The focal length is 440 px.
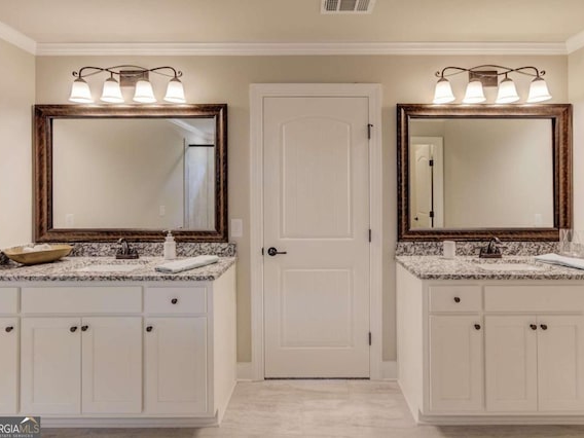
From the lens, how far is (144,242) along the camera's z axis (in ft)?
9.98

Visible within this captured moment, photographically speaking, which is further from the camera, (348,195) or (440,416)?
(348,195)

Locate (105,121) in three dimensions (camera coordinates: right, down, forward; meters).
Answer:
(-1.29, -0.67, 3.07)

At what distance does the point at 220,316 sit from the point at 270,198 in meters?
0.89

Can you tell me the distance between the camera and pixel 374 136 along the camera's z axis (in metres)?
3.00

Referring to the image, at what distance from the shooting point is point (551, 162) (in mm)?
2990

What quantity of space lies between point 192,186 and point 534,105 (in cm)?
242

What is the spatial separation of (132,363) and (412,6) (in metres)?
2.50

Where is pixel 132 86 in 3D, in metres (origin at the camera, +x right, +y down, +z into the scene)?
(-1.09, -0.90, 3.01)

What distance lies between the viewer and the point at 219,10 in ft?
8.26

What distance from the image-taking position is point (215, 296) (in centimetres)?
242

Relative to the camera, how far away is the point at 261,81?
119 inches

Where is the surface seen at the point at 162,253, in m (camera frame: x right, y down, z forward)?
(-0.89, 0.24, 3.04)

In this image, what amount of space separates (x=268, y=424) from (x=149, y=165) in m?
1.85

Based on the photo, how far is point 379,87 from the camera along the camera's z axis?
9.84 ft

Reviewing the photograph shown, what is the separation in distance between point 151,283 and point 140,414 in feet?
2.36

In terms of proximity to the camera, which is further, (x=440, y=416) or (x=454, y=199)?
(x=454, y=199)

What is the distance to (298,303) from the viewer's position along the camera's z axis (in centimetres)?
304

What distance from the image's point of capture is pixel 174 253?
2.89m

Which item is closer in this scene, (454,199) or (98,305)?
(98,305)

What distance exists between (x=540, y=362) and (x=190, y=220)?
7.54 ft
